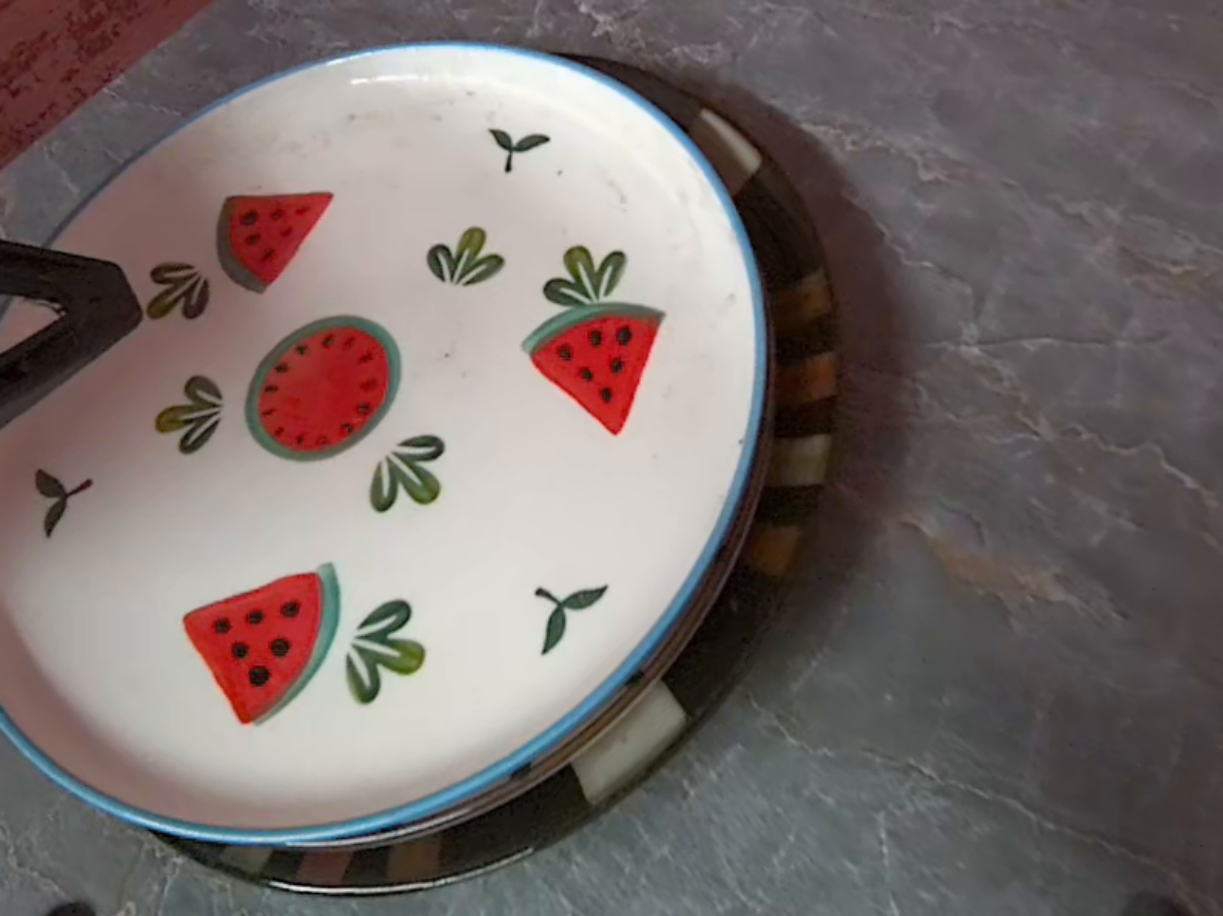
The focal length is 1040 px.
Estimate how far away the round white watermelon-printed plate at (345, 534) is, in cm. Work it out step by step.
Physical span ≈ 20.4 cm
Opposite edges: (187, 836), (544, 58)
Apparent span = √((544 − 187)² + (836 − 58)²) = 856 px
Distance from the camera = focal length × physical span / apparent span = 1040 × 20.4 / 856 = 24.8 cm
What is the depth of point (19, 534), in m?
0.27
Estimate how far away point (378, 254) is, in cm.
29.3
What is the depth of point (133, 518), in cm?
26.8
